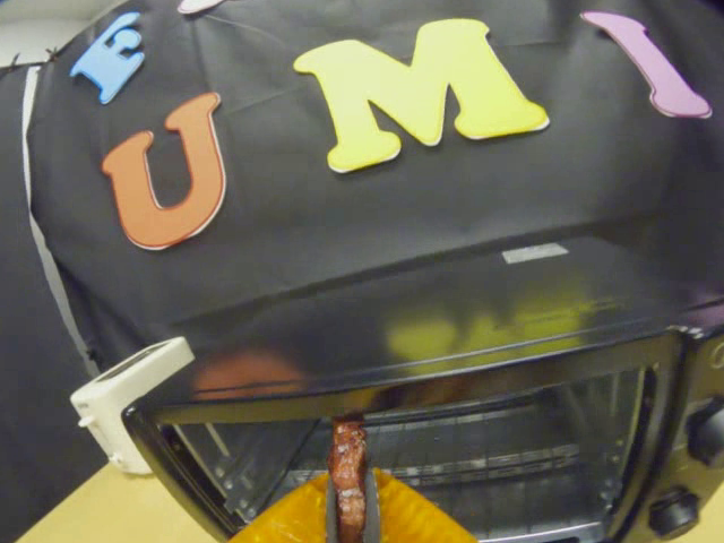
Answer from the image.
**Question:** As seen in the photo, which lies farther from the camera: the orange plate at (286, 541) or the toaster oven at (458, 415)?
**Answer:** toaster oven

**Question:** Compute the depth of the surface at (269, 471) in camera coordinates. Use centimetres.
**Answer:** 22.9

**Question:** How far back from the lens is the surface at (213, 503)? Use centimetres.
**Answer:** 16.9

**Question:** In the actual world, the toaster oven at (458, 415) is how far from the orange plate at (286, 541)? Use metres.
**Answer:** 0.269

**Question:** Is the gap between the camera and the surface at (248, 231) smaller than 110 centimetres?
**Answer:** yes

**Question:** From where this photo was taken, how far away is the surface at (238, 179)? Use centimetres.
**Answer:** 58.6

